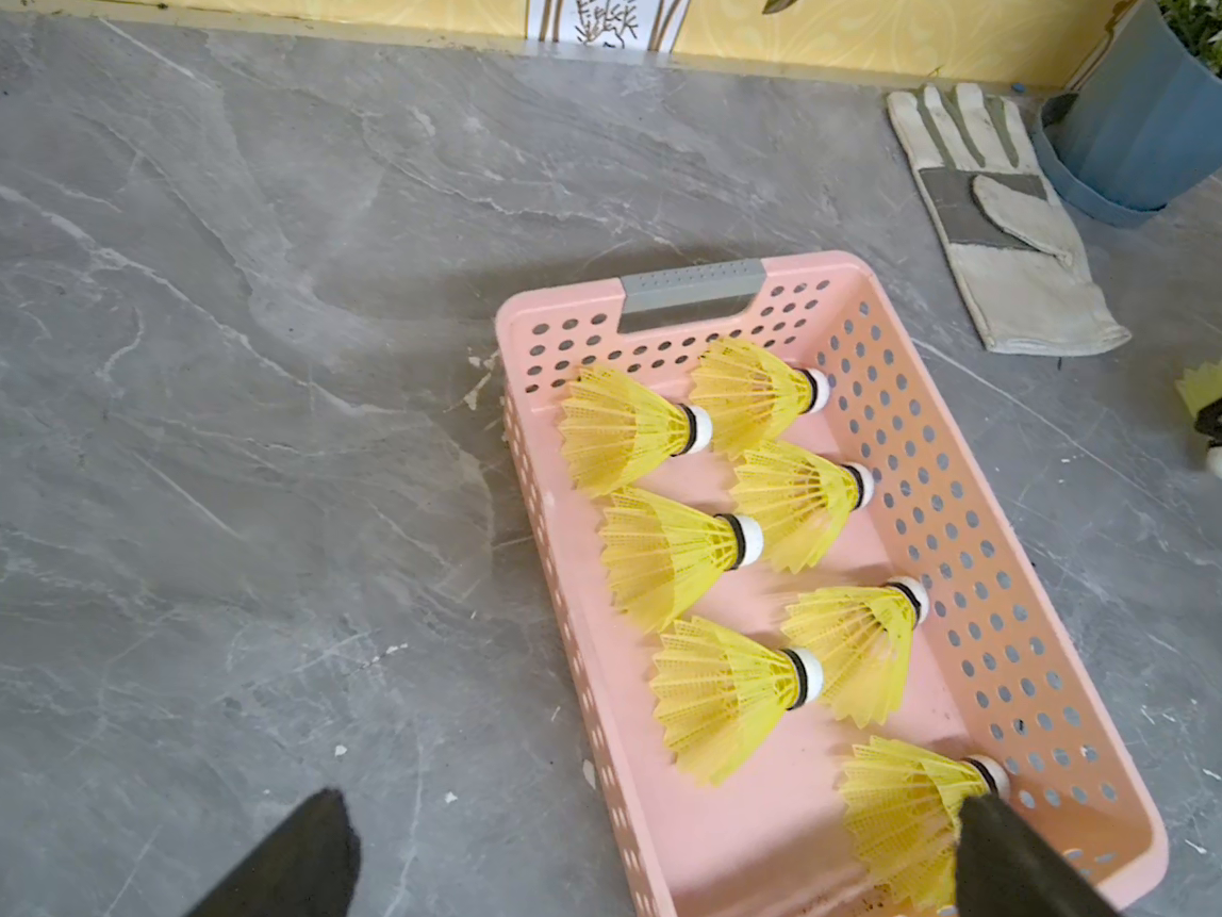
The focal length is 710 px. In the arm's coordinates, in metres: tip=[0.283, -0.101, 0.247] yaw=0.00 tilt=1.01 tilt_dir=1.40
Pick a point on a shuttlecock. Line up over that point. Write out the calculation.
Shuttlecock: at (725, 686)
Spot straight below the gripper: (491, 852)
Gap right in the picture ≈ 0.092 m
Gap up in the picture ≈ 0.060 m
Picture right, in the arm's axes = (cos(yaw), sin(yaw)) = (cos(0.00), sin(0.00)) = (1.000, 0.000)
Picture up, in the arm's axes = (-sin(yaw), cos(yaw)) = (0.000, 1.000)
Move = gap right × picture right + gap up × picture up = 0.092 × (1.000, 0.000) + 0.060 × (0.000, 1.000) = (0.092, 0.060) m
Target = tip + move = (0.283, -0.101) + (0.092, 0.060) = (0.375, -0.041) m
Distance to move = √(0.092² + 0.060²) = 0.110 m
Lined up already (within 0.02 m)? 0.110 ≥ 0.02, so no
